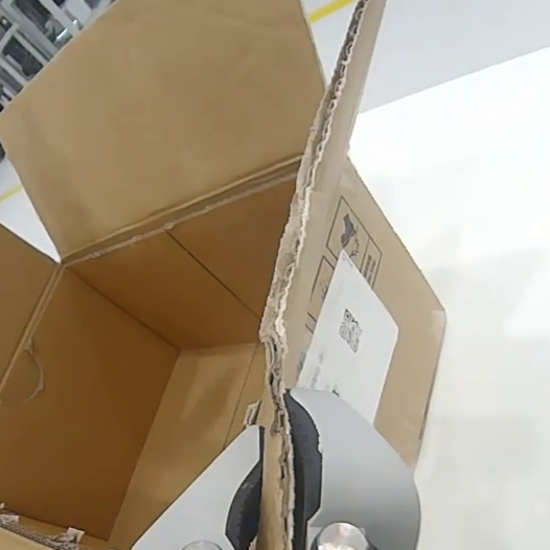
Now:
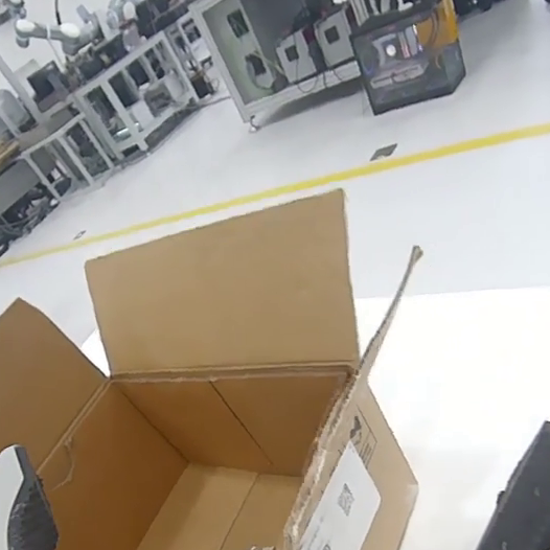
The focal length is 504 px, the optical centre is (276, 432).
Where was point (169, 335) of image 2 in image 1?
[108, 181]
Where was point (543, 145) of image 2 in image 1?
out of view
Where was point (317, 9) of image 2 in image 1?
out of view
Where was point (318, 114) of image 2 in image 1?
out of view
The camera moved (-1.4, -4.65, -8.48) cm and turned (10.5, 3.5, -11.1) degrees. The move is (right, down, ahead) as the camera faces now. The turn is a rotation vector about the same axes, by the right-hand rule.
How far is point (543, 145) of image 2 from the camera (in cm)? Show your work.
In image 1: out of view, so can't triangulate
Estimated depth ~ 190.0 cm
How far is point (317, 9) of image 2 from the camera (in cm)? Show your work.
In image 1: out of view, so can't triangulate
Estimated depth ~ 315.5 cm
